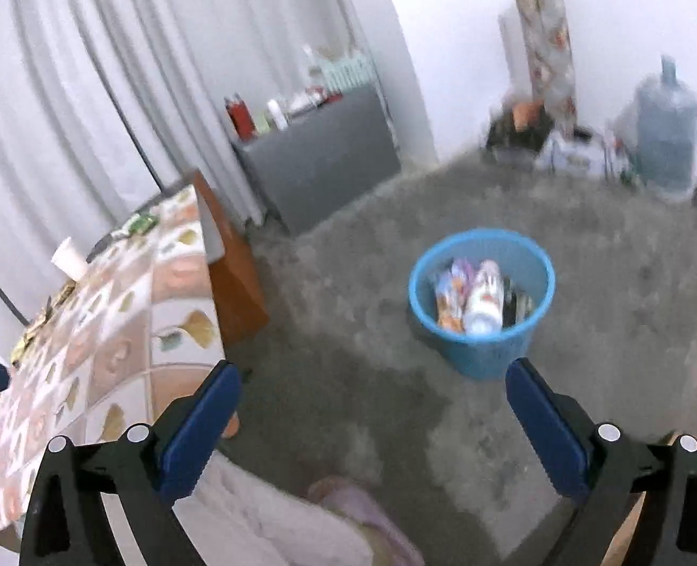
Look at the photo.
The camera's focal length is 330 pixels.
[request] What's the camera depth reading for the white drink bottle located at (483, 302)?
A. 0.483 m
B. 0.300 m
[reply] A. 0.483 m
[request] What's the camera depth reading for the spot at (561, 112)?
A. 0.954 m
B. 0.473 m
C. 0.672 m
D. 0.334 m
[reply] A. 0.954 m
[request] What's the camera depth reading for the spot at (632, 151)?
A. 0.777 m
B. 3.587 m
C. 0.361 m
D. 1.669 m
[reply] A. 0.777 m
[request] What's the camera depth reading for the spot at (145, 106)?
A. 0.919 m
B. 2.748 m
C. 1.590 m
[reply] A. 0.919 m
